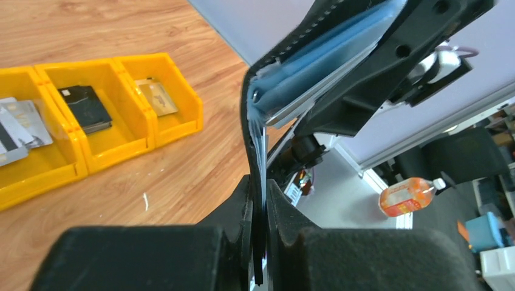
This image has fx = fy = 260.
Input: Which one is closer up, the orange bottle or the yellow tray at pixel <186, 99>?
Output: It's the yellow tray.
Input: How much jaw opening does the orange bottle require in meters? Round it.
Output: 0.10 meters
Input: Can you estimate how long the yellow tray at pixel <186, 99> is in meters? Round it.
Output: It comes to about 0.18 meters.
Input: Estimate the distance that separates the orange bottle at pixel <406, 196> and the yellow tray at pixel <186, 99>. Use meters. Round it.
Output: Somewhere around 0.73 meters.
